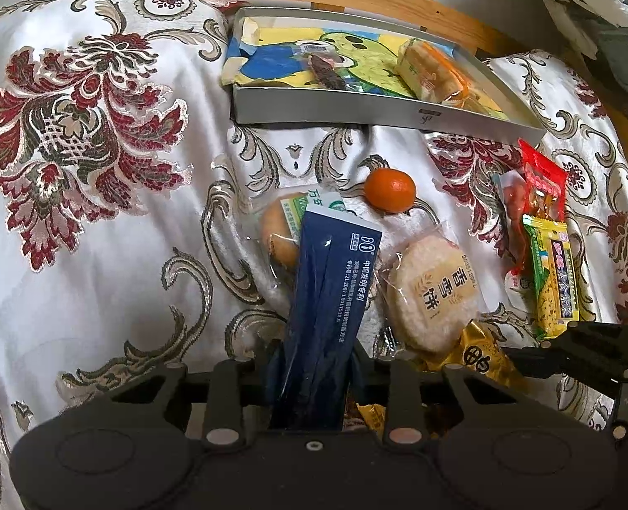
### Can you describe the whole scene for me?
A black gripper reaches over a white cloth with ornate red and grey floral patterns. Several wrapped snacks and a small orange fruit lie on the cloth, with a dark blue packet at the gripper. Behind them is a shallow grey box with a colourful picture inside and a couple of packaged items on top.

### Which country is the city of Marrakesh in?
Marrakesh is in Morocco.

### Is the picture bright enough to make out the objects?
Yes, it's fairly well lit

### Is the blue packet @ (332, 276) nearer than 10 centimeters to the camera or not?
No

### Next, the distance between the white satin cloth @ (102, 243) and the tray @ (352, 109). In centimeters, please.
20.8

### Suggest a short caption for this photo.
Gripper among snacks on patterned fabric

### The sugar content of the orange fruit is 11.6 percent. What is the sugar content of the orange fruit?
11.6 percent

